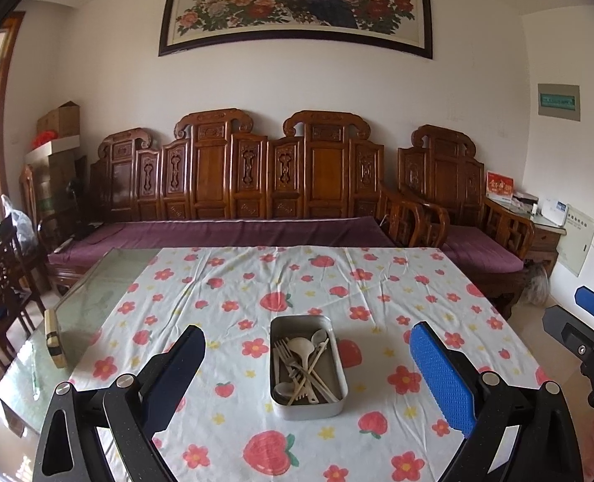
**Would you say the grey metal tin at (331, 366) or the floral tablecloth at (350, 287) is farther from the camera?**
the floral tablecloth

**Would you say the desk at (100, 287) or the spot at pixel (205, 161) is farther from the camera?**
the spot at pixel (205, 161)

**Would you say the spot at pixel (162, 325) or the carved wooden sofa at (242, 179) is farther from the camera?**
the carved wooden sofa at (242, 179)

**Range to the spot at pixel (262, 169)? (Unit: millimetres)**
1465 millimetres

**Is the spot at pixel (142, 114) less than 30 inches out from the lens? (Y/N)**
N

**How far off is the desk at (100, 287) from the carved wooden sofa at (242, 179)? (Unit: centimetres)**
102.2 centimetres

